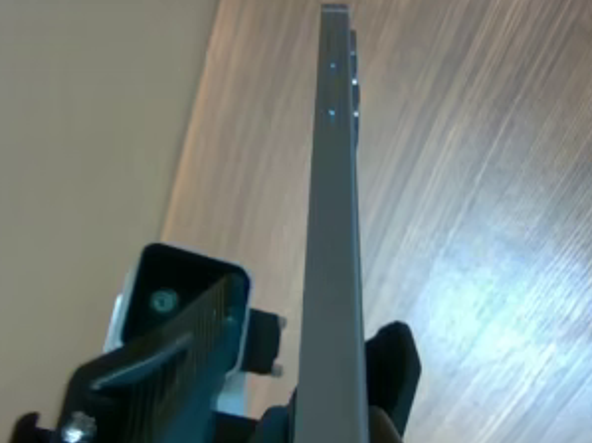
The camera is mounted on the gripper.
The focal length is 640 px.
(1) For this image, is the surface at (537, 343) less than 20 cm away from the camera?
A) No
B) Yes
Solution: A
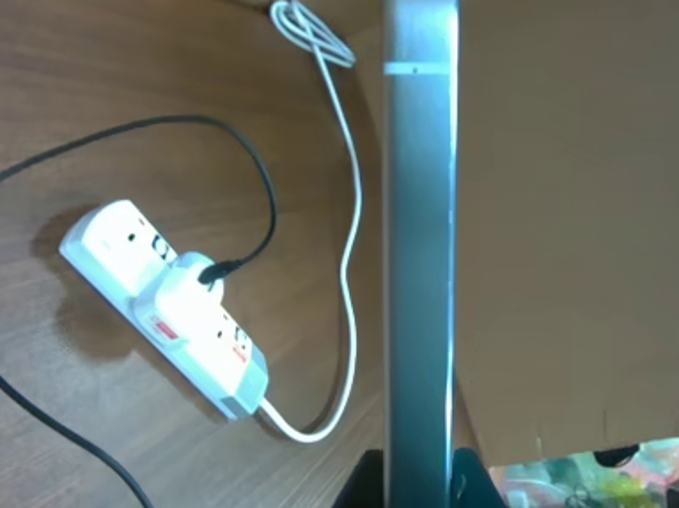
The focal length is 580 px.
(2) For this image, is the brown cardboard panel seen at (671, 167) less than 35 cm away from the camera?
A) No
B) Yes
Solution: A
